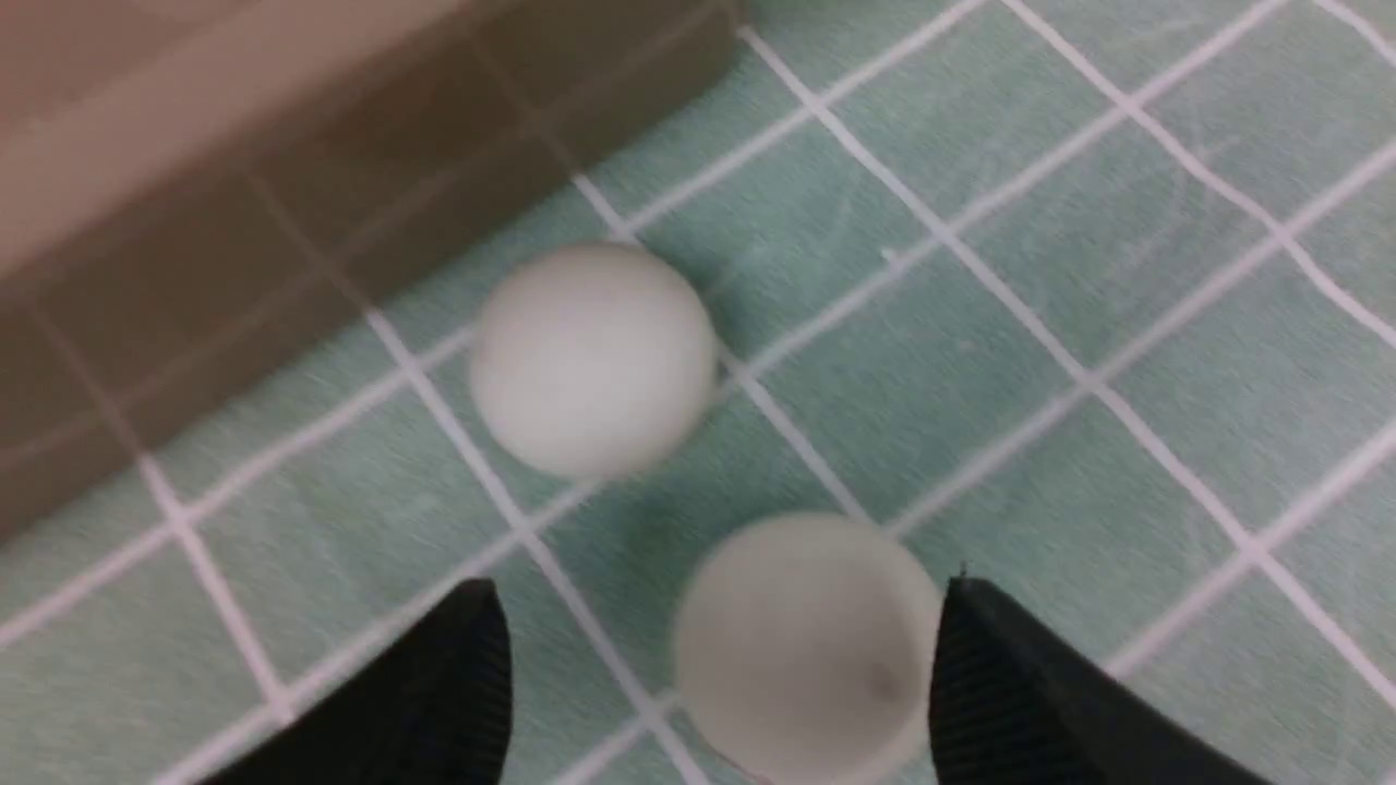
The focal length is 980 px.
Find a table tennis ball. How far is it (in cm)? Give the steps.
Position in the image: (593, 355)
Edges: (469, 360), (715, 360)
Size in pixels = 715 - 469 = 246 px
Real size: about 4.0 cm
Distance from the camera = focal length * real size / size in pixels = 980 * 4.0 / 246 = 15.9 cm
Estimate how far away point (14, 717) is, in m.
0.167
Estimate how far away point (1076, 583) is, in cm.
16.9
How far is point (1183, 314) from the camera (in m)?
0.187
